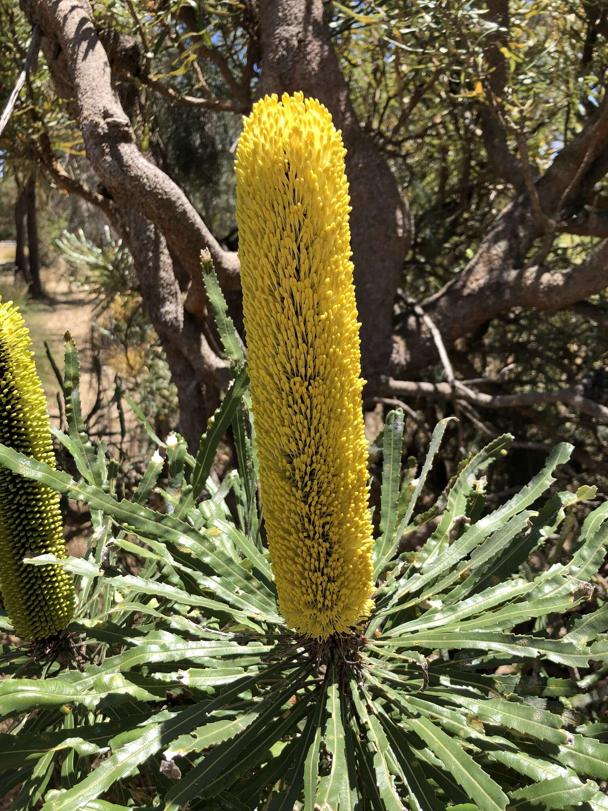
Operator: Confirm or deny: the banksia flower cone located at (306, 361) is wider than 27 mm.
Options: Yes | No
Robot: Yes
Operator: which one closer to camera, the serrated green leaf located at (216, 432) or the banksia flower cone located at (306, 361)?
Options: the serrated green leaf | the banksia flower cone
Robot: the banksia flower cone
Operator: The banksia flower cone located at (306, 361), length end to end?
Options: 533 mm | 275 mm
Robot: 275 mm
